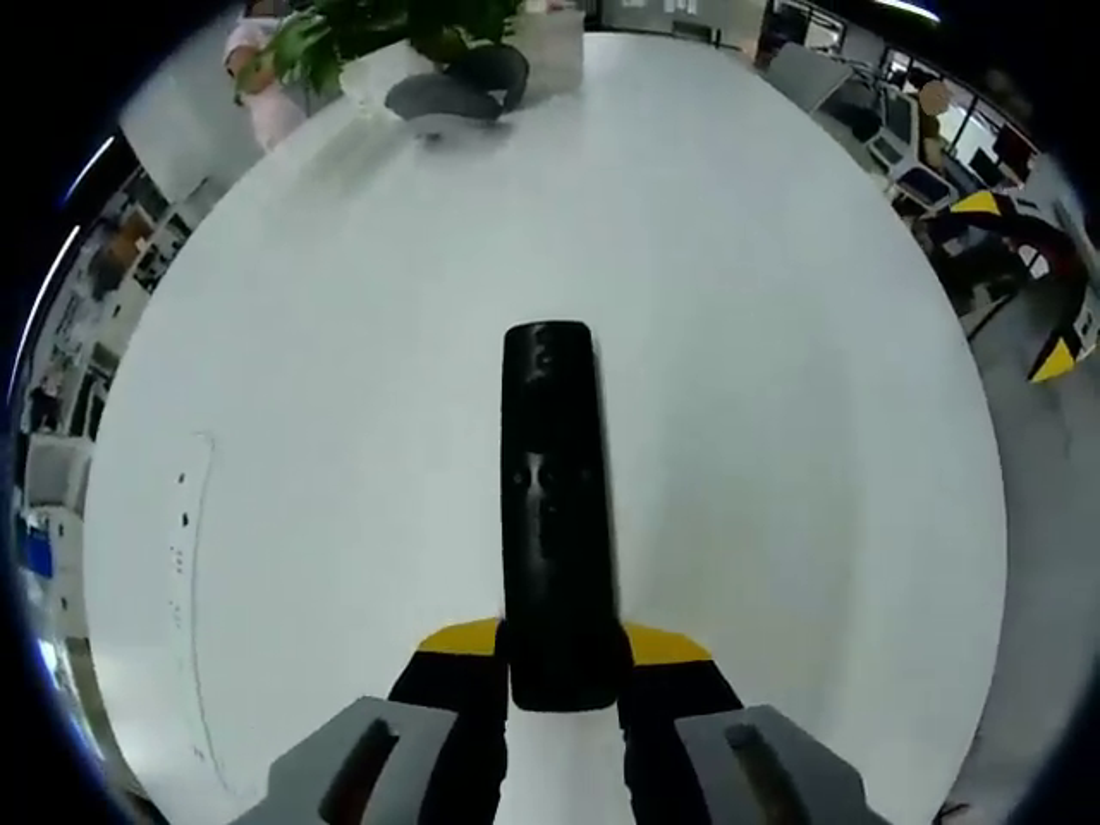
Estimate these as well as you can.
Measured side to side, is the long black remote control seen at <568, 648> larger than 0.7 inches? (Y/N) Y
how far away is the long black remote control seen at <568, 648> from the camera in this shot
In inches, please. 3.9
